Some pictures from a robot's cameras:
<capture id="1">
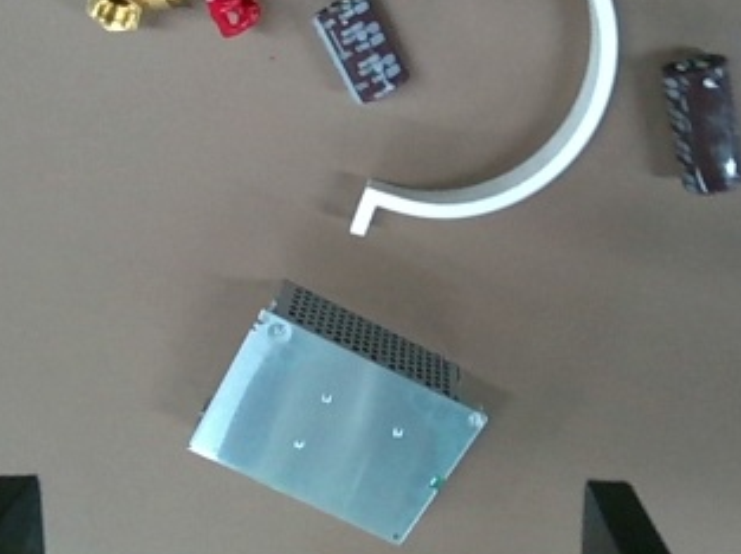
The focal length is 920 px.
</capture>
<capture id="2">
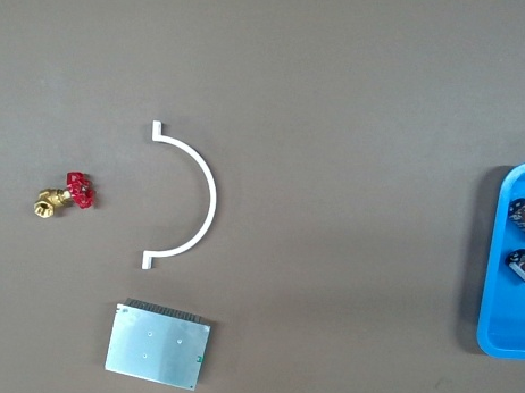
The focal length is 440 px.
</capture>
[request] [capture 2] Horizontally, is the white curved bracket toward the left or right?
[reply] Left.
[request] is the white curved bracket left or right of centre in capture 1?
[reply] Right.
